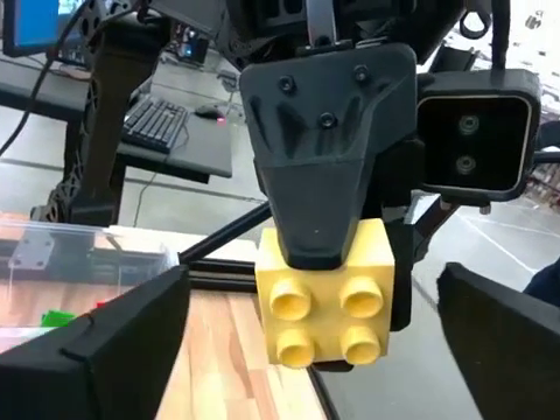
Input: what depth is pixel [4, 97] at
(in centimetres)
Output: 89.6 cm.
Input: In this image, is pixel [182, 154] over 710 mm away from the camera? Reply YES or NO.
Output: YES.
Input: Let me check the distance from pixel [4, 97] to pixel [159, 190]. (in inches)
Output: 73.7 in.
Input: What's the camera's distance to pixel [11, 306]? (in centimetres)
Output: 51.7 cm.
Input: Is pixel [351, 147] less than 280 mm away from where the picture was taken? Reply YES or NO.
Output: YES.
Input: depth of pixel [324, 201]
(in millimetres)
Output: 100 mm.
